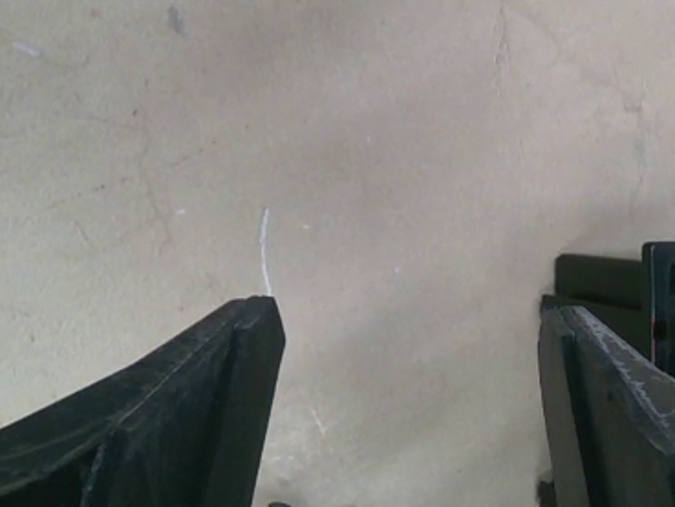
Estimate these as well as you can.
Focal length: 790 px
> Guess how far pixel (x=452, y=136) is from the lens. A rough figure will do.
Approx. 35 centimeters.
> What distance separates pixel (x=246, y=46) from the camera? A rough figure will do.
Approx. 32 centimeters.
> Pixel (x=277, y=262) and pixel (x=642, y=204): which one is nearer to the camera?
Pixel (x=277, y=262).
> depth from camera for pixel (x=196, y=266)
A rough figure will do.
Approx. 32 centimeters.
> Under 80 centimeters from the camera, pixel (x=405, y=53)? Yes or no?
Yes.
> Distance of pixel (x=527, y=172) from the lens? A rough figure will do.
Approx. 37 centimeters.
